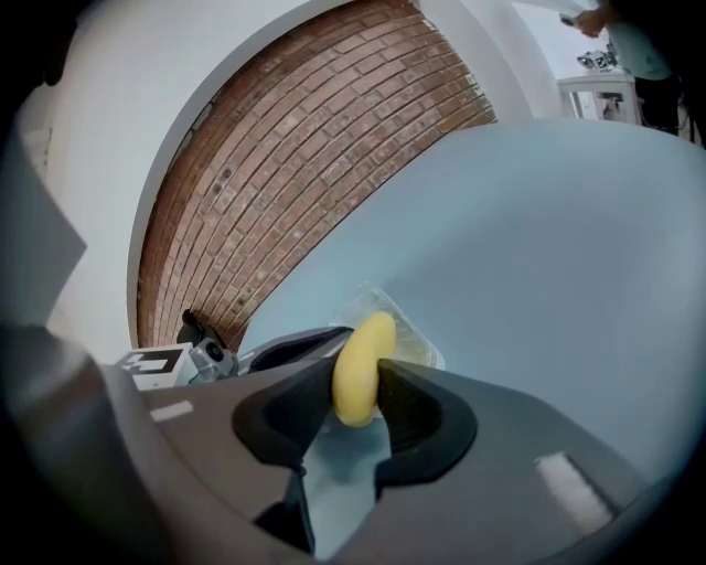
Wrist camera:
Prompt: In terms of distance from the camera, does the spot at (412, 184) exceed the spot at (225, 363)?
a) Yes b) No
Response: a

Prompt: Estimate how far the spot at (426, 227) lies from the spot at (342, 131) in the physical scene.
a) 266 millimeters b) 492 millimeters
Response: b

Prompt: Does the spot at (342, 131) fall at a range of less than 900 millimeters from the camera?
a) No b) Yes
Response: b

